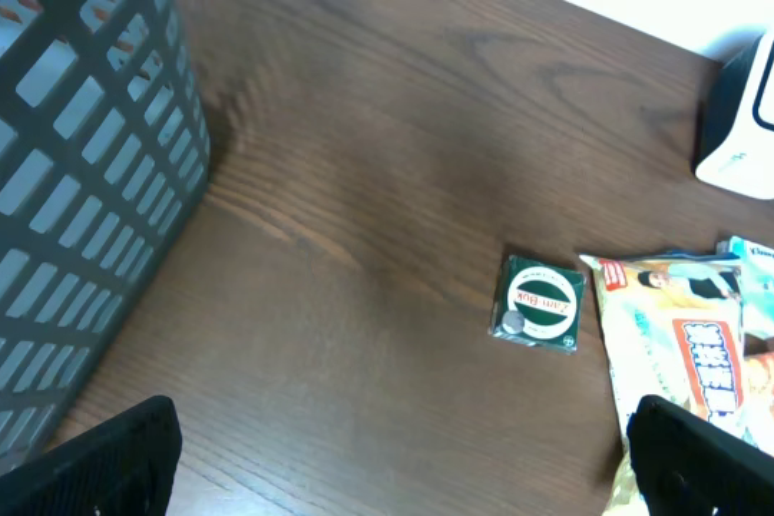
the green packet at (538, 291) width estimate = 6.5 cm
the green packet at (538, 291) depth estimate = 35.9 cm
